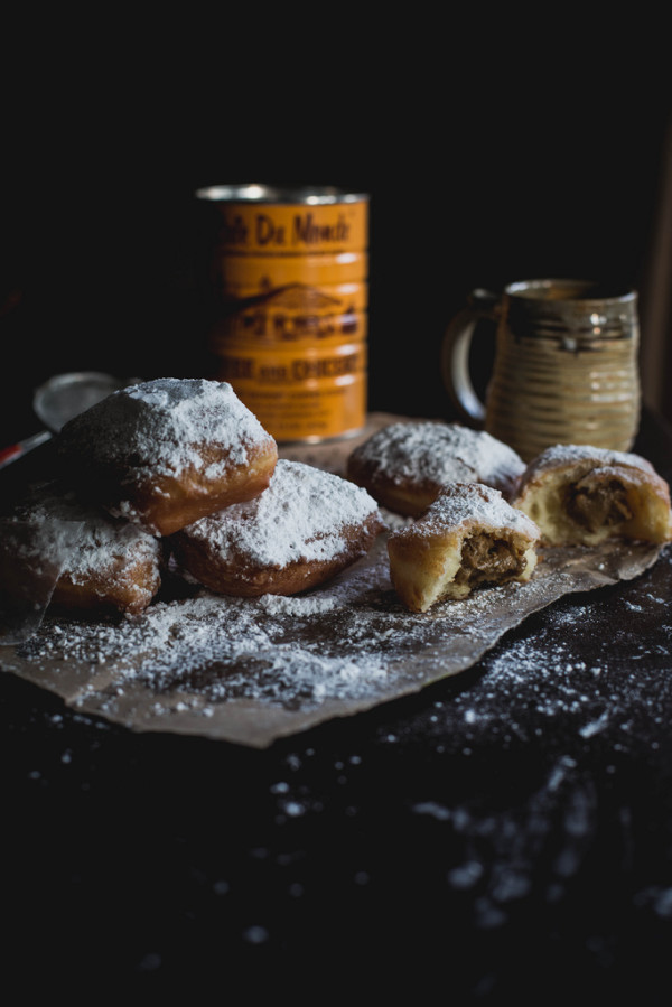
Seen from the camera, the surface at (430, 282) lies at a depth of 108.2cm.
From the look of it, the powdered sugar dusted beignet located at (168, 451) is 64.6cm from the camera.
The orange coffee tin located at (292, 305) has a depth from the camera of 87.0cm.
The picture puts the ribbed ceramic mug located at (551, 364) at a depth of 82.3cm.
The distance from the camera to the surface at (646, 718) is 60.1cm.
Looking through the camera, the surface at (665, 251) is about 105.3cm away.
Seen from the camera, the surface at (38, 646) lies at a depth of 64.2cm.
